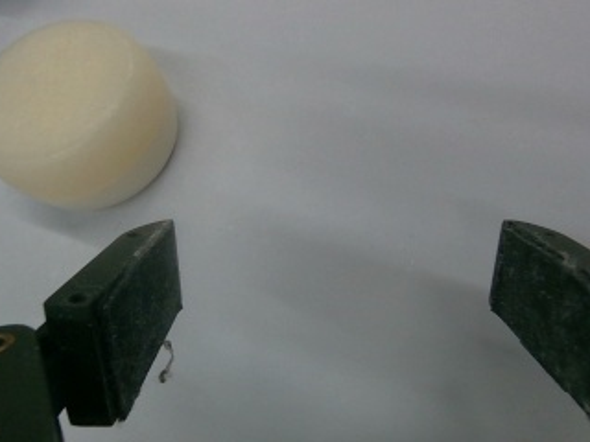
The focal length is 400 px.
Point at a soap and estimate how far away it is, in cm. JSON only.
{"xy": [72, 113], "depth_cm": 12.5}
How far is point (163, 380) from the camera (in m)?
0.121
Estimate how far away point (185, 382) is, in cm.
12.1
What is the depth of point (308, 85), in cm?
15.3
